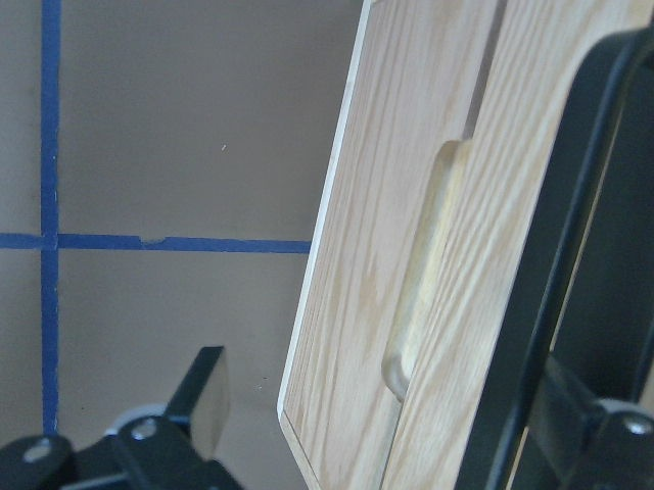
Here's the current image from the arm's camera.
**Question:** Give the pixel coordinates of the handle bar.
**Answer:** [552, 264]

